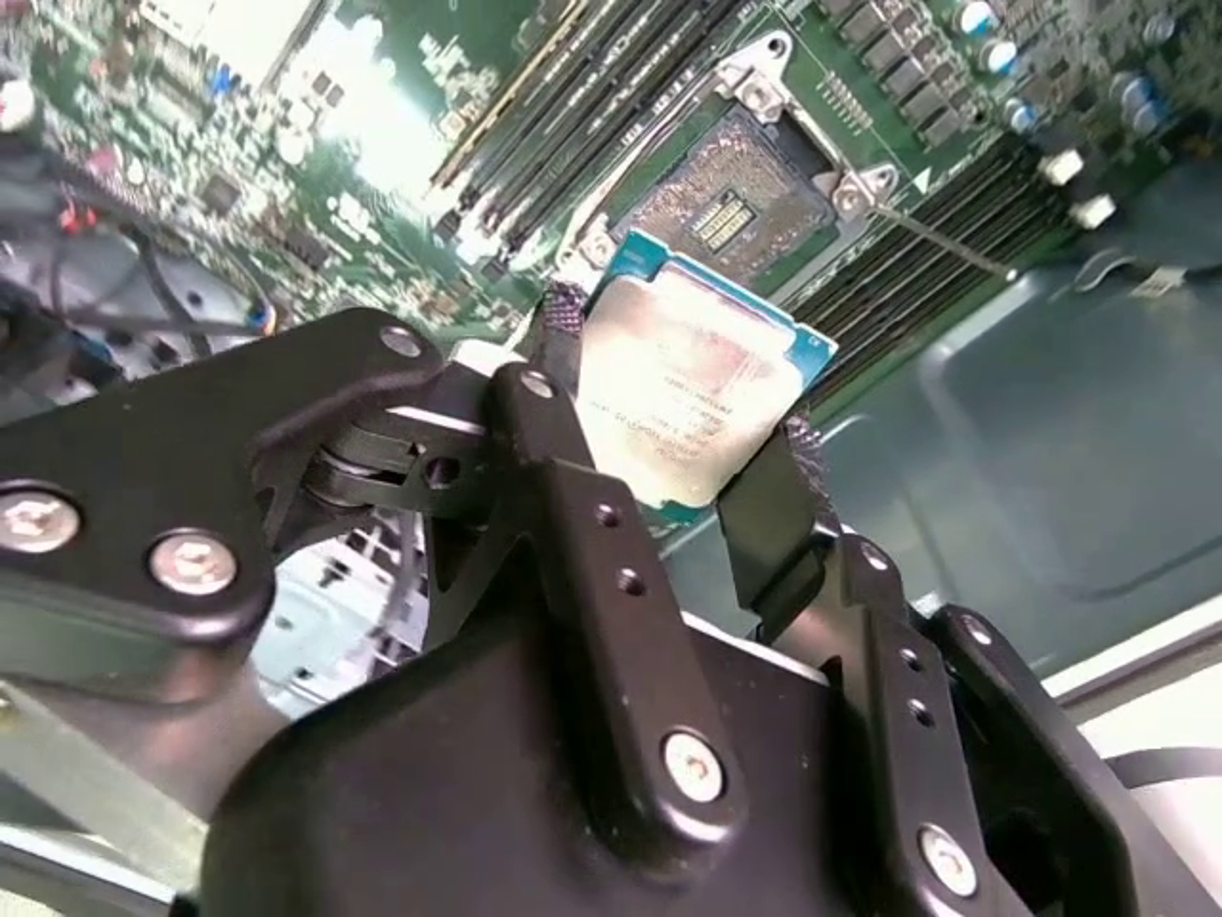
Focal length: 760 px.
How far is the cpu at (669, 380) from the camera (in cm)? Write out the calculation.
Physical size: about 4.2 cm
Endpoints: (583, 329), (765, 438)
Size in pixels = sqrt((765 - 583)^2 + (438 - 329)^2) = 212 px
Depth = focal length * physical size / size in pixels = 760 * 4.2 / 212 = 15.1 cm
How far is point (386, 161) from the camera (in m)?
0.252
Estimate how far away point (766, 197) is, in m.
0.251
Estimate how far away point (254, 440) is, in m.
0.076
